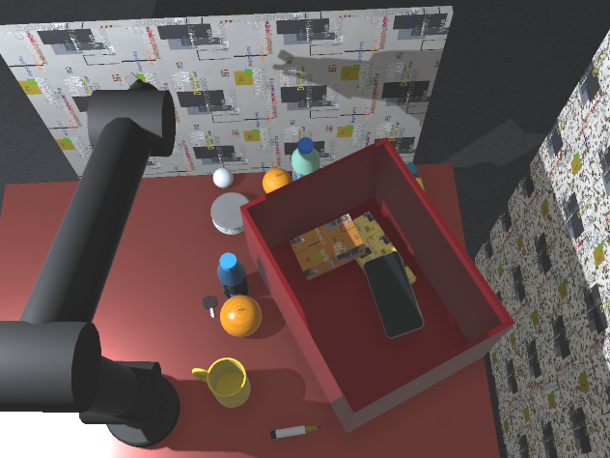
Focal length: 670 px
<question>Tell me if the bottle seen at (233, 276) is nearer to the camera than 2 m. Reply YES or NO.</question>
<answer>YES</answer>
<question>What's the depth to the phone seen at (393, 295)? (Unit: meters) Reply in plain English.</question>
<answer>The distance from the camera to the phone seen at (393, 295) is 1.29 m.</answer>
<question>Hey, which is nearer the camera, the marker seen at (291, 431) or the ball seen at (223, 178)? Reply in plain English.</question>
<answer>The nearer to the camera, of the marker seen at (291, 431) and the ball seen at (223, 178), is the marker.</answer>
<question>Now find how far the ball seen at (223, 178) is from the marker seen at (291, 431). (Unit: meters) Reply in plain English.</question>
<answer>Taking depth into account, the marker seen at (291, 431) and the ball seen at (223, 178) are 0.53 m apart.</answer>
<question>What depth does the camera see point (407, 270) at? (Unit: meters) Reply in plain English.</question>
<answer>From the viewpoint of this photo, point (407, 270) is 1.33 m away.</answer>
<question>Less than 0.9 m between the lens and point (141, 432)? Reply YES or NO.</question>
<answer>NO</answer>
